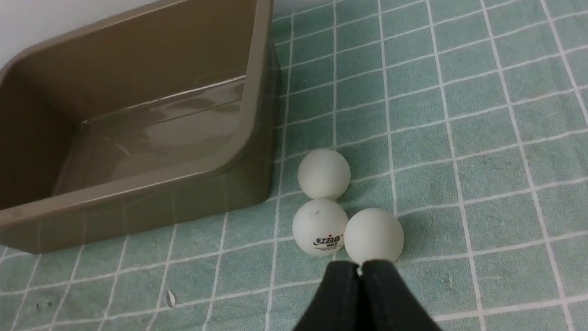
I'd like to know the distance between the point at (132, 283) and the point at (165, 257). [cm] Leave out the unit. 3.4
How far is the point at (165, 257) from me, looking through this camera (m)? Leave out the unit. 0.482
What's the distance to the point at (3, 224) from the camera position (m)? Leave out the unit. 0.434
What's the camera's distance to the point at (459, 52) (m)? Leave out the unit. 0.461
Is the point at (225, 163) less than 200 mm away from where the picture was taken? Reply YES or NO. NO
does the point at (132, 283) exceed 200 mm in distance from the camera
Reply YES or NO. YES
